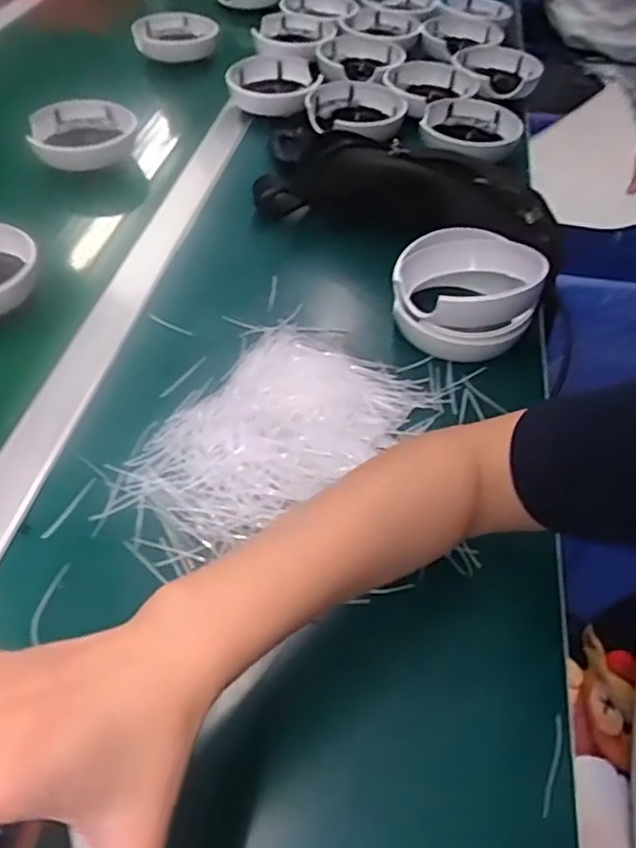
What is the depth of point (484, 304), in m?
0.508
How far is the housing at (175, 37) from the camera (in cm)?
94.3
